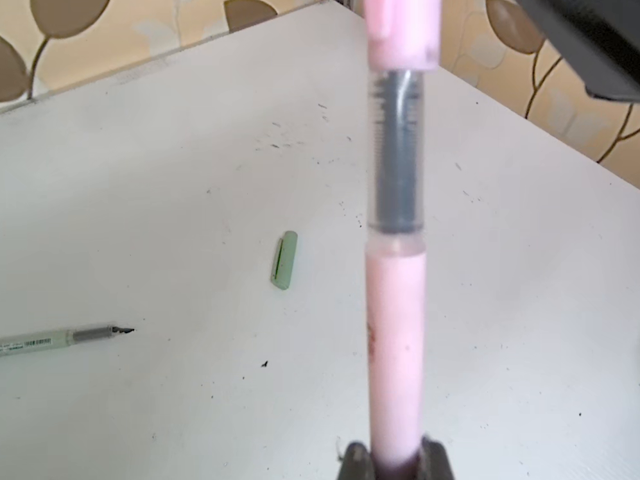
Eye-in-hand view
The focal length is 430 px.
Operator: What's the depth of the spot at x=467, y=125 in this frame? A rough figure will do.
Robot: about 22 inches
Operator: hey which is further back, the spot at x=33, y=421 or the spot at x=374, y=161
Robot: the spot at x=33, y=421
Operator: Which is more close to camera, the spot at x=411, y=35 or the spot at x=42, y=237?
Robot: the spot at x=411, y=35
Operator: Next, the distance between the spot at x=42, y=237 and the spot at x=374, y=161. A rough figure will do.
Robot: about 17 inches
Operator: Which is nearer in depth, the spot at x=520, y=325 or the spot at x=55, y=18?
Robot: the spot at x=520, y=325
